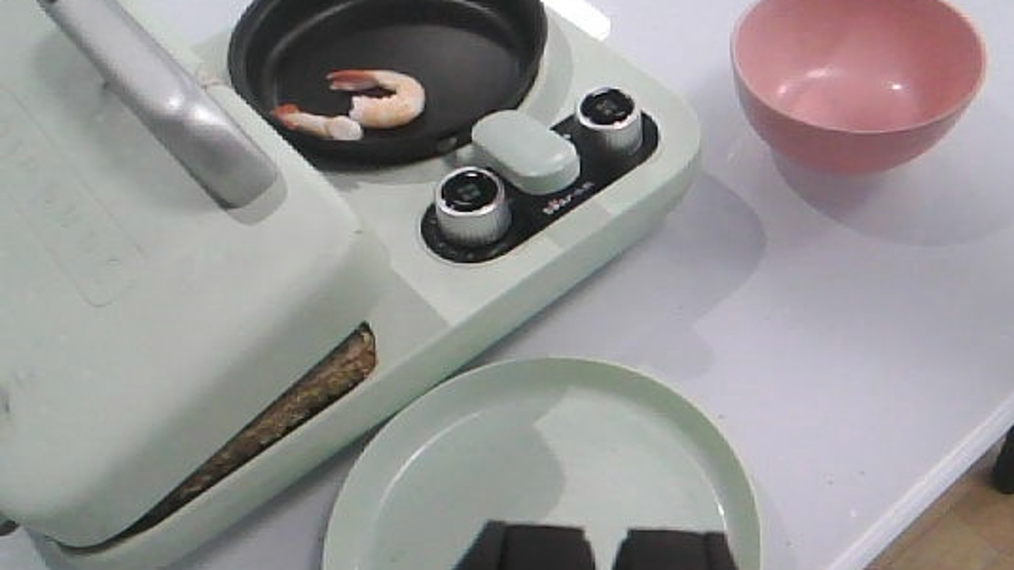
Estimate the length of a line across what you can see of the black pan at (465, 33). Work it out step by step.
Real size ≈ 15.9 cm
Edges: (230, 68), (537, 68)
Apparent size = 537 - 230 = 307 px
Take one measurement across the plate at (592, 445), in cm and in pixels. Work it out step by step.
Real size ≈ 17.8 cm
Edges: (328, 532), (734, 456)
Apparent size = √((734 - 328)² + (532 - 456)²) = 413 px
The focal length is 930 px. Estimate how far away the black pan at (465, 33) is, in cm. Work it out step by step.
Distance = focal length · real size / apparent size = 930 · 15.9 / 307 = 48.2 cm
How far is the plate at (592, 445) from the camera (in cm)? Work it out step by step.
Distance = focal length · real size / apparent size = 930 · 17.8 / 413 = 40.1 cm
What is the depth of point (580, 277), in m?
0.456
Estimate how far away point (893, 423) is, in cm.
43.9
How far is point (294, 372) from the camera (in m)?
0.354
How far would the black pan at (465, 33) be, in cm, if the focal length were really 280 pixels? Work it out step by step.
Distance = focal length · real size / apparent size = 280 · 15.9 / 307 = 14.5 cm
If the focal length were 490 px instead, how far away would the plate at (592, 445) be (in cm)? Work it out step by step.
Distance = focal length · real size / apparent size = 490 · 17.8 / 413 = 21.1 cm
